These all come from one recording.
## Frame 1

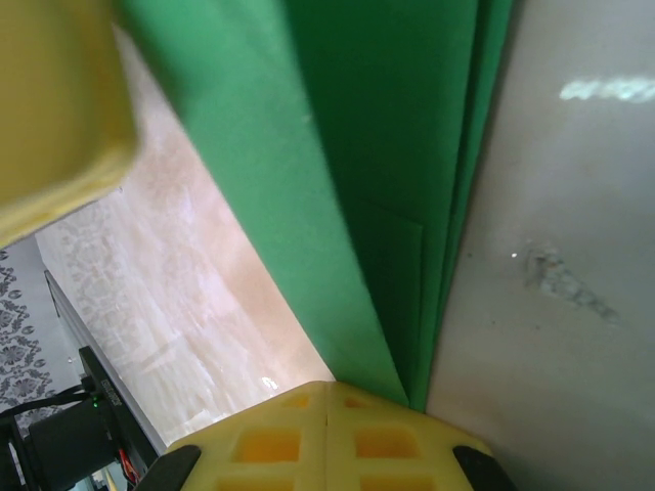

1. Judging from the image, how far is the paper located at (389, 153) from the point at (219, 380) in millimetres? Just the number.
121
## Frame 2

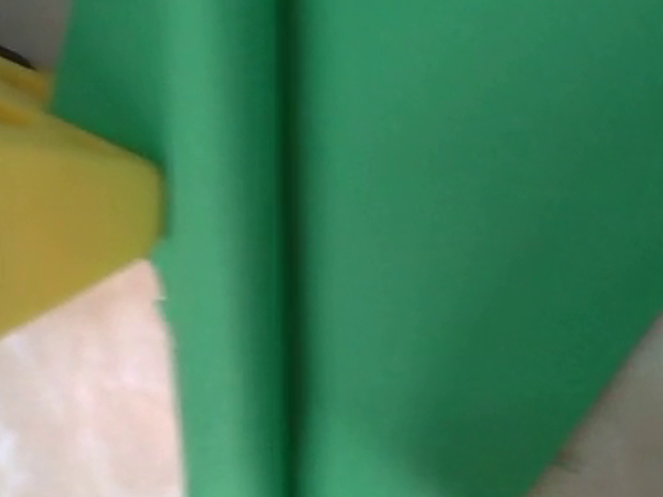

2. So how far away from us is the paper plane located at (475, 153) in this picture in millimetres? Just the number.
94
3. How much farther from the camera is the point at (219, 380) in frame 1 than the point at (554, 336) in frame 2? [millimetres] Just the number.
58
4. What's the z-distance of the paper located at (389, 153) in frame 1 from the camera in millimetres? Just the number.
60
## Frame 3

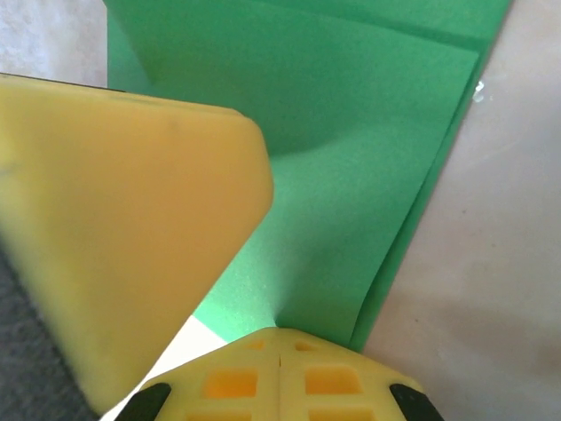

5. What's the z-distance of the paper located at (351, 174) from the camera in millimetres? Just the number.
65
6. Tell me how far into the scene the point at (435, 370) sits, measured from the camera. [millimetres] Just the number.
66
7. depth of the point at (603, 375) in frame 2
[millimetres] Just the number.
90
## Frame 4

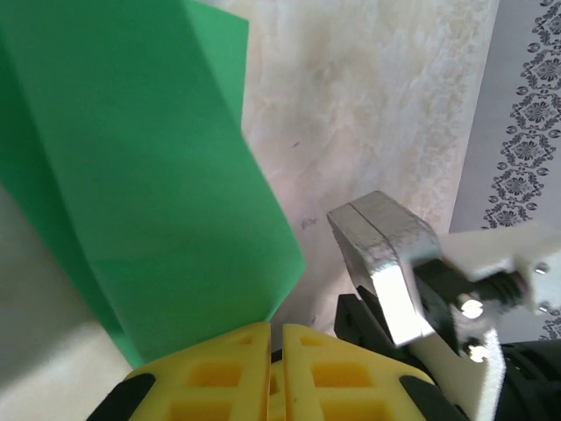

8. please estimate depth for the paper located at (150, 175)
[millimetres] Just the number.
90
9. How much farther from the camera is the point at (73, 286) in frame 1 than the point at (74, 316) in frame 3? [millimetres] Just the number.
346
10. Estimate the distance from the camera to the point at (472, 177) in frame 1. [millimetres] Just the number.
54
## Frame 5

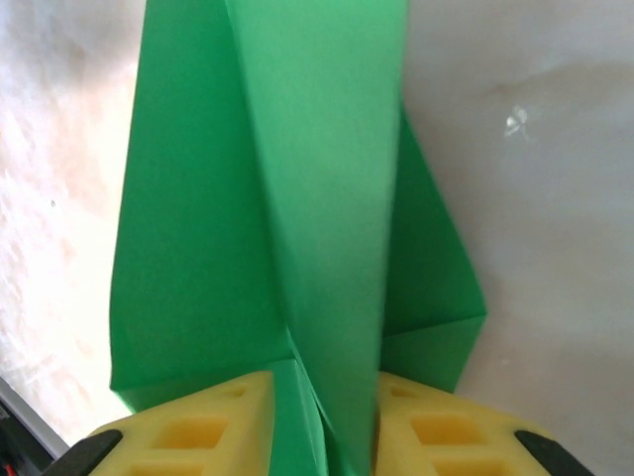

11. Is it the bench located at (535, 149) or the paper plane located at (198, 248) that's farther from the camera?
paper plane
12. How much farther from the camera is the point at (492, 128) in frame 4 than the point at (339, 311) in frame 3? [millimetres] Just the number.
487
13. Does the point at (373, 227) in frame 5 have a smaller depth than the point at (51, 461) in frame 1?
yes
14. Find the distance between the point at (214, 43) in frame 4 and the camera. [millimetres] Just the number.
100
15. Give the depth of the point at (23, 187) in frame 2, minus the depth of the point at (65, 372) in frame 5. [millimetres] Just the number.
-130
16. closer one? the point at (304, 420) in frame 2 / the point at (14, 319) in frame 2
point at (14, 319) in frame 2
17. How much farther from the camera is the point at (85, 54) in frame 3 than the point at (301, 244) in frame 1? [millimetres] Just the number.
25
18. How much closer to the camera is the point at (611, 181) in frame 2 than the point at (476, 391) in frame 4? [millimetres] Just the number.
27
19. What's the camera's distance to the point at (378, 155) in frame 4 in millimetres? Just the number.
229
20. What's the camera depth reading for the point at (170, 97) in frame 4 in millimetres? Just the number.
91
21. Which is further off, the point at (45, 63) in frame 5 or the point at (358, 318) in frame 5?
point at (45, 63) in frame 5
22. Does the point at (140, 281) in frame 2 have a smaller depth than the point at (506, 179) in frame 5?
no
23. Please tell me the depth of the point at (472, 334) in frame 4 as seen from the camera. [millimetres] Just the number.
91
